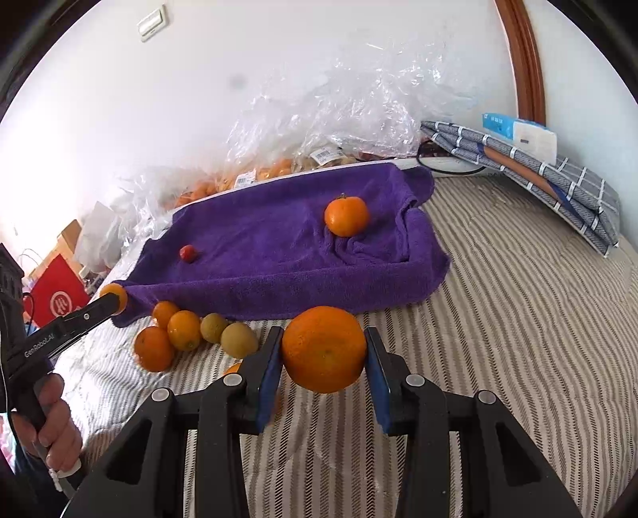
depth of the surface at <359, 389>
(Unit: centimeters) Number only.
13.2
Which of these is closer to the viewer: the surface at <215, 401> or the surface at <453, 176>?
surface at <215, 401>
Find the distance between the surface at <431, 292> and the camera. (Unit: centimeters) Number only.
16.0
